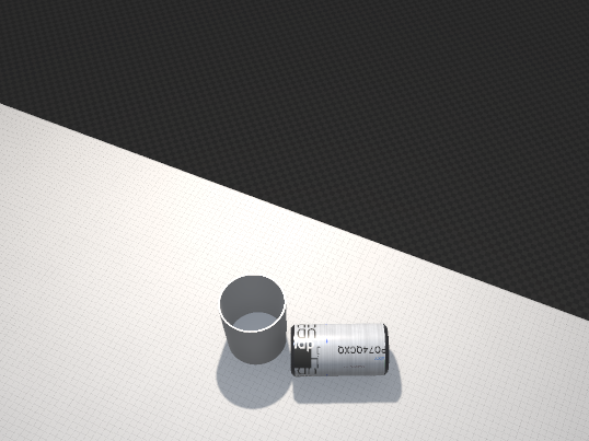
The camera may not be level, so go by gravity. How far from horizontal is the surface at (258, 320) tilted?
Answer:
0°
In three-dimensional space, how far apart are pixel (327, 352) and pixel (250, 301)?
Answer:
138 millimeters
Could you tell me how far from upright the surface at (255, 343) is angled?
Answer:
2°
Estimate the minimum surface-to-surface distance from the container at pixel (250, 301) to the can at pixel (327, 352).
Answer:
6 millimeters
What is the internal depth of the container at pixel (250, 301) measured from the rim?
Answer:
91 millimeters
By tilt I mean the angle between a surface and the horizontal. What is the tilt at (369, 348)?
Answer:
24°
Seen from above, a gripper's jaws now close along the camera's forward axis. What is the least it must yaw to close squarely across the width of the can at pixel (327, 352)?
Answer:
0°
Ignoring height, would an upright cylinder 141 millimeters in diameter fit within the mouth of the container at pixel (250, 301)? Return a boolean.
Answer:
false
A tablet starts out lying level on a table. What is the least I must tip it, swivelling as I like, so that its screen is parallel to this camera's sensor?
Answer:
36°
